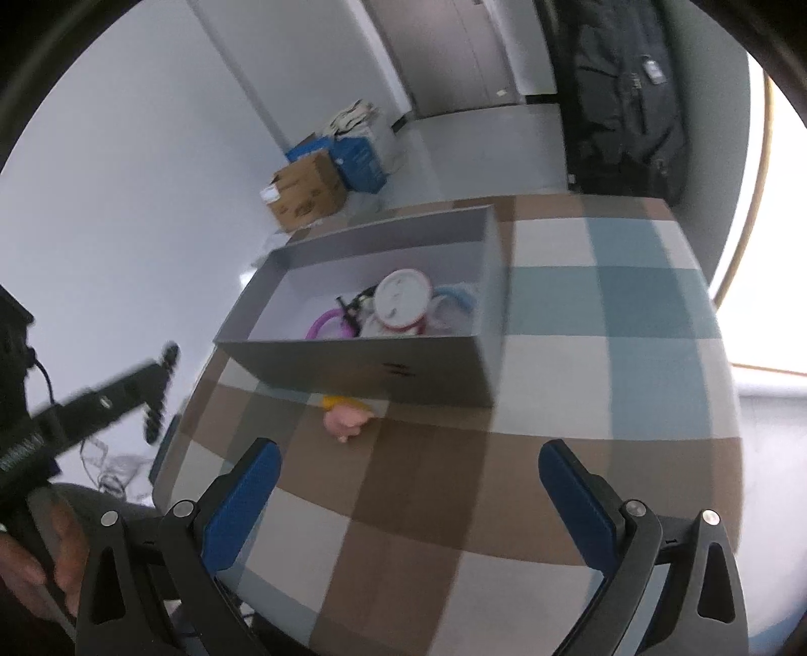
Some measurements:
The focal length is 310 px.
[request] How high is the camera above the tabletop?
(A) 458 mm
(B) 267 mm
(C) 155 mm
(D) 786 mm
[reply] (C) 155 mm
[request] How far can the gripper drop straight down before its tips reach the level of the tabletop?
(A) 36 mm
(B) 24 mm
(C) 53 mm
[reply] (A) 36 mm
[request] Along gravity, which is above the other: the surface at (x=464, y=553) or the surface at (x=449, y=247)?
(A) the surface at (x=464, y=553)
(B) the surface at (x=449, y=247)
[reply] (B) the surface at (x=449, y=247)
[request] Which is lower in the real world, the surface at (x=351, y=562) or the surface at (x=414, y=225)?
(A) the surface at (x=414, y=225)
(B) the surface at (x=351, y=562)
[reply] (B) the surface at (x=351, y=562)
